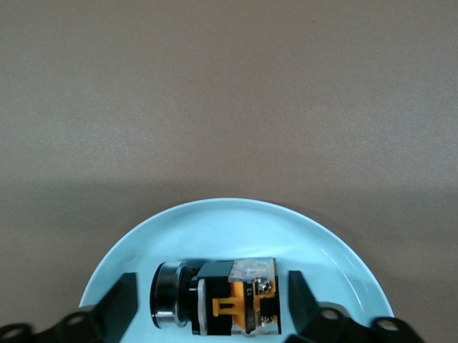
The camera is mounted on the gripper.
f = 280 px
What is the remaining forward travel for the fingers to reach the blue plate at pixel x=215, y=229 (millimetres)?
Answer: approximately 7 mm
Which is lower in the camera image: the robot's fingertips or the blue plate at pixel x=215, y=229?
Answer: the robot's fingertips
